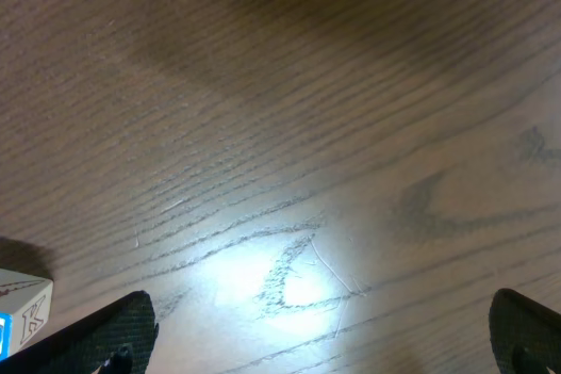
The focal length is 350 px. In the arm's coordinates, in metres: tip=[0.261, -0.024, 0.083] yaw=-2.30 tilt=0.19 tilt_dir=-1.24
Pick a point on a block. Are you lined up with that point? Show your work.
Block: at (16, 293)
Going straight down, the gripper lands at: (301, 209)
Error right in the image ≈ -0.142 m
Error up in the image ≈ -0.037 m
Image right, in the arm's axes = (cos(yaw), sin(yaw)) = (cos(-2.30), sin(-2.30)) = (-0.666, -0.746)
Image up, in the arm's axes = (-sin(yaw), cos(yaw)) = (0.746, -0.666)
Move = error right × image right + error up × image up = -0.142 × (-0.666, -0.746) + (-0.037) × (0.746, -0.666) = (0.067, 0.131) m
Goal = tip + move = (0.261, -0.024) + (0.067, 0.131) = (0.328, 0.107) m
Length of the move = √(0.067² + 0.131²) = 0.147 m
Lined up (within 0.02 m)? 0.147 ≥ 0.02, so no
